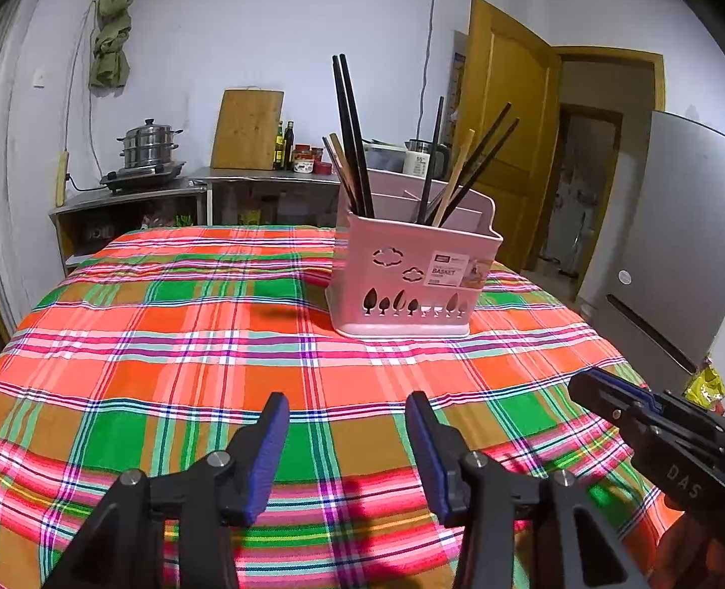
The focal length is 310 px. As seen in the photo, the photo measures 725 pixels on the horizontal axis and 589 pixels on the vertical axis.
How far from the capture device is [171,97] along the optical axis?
1.112 metres

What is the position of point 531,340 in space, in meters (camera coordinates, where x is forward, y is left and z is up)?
(0.319, -0.197, -0.049)

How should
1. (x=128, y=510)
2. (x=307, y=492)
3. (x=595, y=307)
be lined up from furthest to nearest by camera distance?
(x=595, y=307)
(x=307, y=492)
(x=128, y=510)

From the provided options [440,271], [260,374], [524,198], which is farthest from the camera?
[524,198]

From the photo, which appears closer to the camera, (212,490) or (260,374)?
(212,490)

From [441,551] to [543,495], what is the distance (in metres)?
0.096

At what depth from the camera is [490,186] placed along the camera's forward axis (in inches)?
61.83

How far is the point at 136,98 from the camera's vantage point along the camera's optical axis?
1021 millimetres

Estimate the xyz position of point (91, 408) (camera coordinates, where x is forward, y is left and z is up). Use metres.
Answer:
(0.139, 0.185, -0.074)

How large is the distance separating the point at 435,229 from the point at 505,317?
0.181 m

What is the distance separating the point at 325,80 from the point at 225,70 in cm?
52.9

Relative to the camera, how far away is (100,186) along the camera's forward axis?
1065 millimetres

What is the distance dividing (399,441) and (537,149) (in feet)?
6.718

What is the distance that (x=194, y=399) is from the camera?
0.575 ft

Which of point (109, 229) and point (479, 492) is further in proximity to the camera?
point (109, 229)

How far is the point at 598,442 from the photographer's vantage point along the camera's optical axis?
18.5 centimetres

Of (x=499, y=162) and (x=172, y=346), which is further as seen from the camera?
(x=499, y=162)

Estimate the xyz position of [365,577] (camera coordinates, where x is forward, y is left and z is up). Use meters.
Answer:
(0.099, -0.004, -0.131)

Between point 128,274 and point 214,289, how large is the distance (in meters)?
0.139

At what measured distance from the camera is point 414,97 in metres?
1.542

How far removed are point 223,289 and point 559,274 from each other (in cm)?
394.2

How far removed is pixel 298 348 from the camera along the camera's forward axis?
0.245m

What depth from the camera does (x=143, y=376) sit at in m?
0.177
